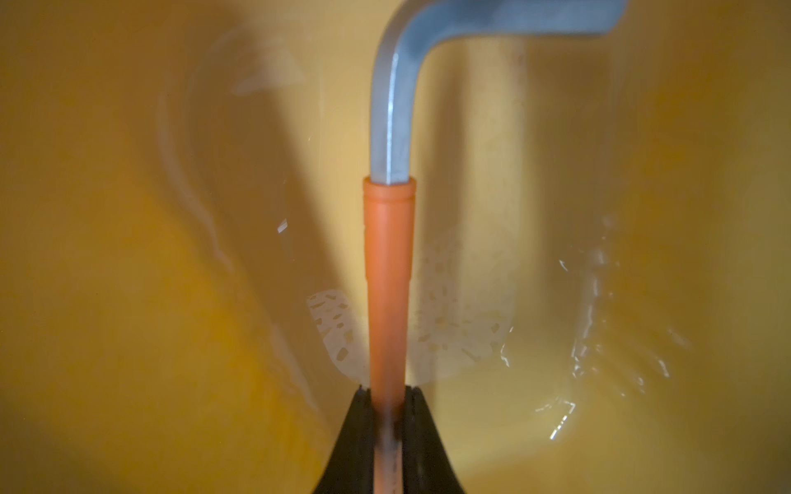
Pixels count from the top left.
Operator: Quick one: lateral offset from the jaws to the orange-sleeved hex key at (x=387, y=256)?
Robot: 0.1 centimetres left
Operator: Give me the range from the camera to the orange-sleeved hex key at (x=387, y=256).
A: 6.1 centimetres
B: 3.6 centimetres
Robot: A
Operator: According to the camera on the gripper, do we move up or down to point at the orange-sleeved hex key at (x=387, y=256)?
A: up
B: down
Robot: A
